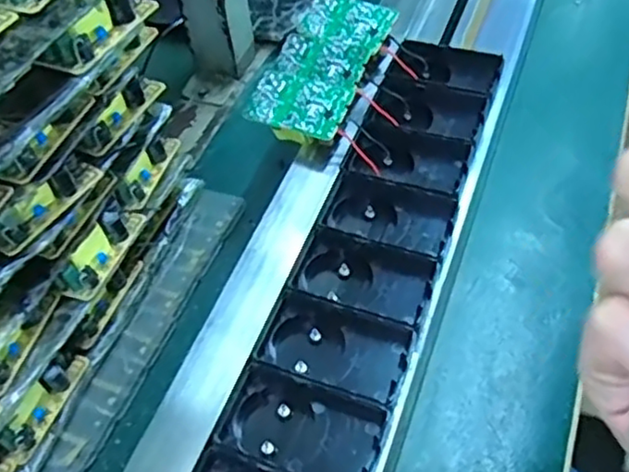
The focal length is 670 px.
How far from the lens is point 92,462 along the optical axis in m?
0.371

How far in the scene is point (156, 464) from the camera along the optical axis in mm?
320

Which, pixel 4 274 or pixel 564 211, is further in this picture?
pixel 564 211

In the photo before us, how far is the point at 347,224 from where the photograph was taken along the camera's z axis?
39.2 cm

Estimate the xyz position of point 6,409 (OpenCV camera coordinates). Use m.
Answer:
(-0.158, 0.089, 0.348)

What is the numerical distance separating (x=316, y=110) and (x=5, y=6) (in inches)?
6.87

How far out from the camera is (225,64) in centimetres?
54.7

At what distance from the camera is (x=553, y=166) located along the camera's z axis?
0.496 m

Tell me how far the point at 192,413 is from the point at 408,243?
5.73 inches

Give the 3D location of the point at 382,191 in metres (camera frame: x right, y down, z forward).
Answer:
(0.039, -0.026, 0.390)

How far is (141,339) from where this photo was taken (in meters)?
0.407

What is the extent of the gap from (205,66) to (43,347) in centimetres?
28.5

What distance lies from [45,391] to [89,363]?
0.092 ft

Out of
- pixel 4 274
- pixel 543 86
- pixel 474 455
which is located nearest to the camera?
pixel 4 274

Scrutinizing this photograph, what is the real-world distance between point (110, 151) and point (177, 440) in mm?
163

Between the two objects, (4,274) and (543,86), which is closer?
(4,274)

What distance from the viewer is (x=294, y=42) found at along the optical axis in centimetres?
45.1

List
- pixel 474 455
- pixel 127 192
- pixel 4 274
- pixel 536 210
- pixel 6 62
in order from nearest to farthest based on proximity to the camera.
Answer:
pixel 6 62 < pixel 4 274 < pixel 474 455 < pixel 127 192 < pixel 536 210

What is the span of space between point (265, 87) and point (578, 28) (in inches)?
12.82

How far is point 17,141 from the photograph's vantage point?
0.297 metres

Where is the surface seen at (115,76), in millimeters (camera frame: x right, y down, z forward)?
(-108, -87, 369)

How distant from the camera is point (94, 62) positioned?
326 millimetres
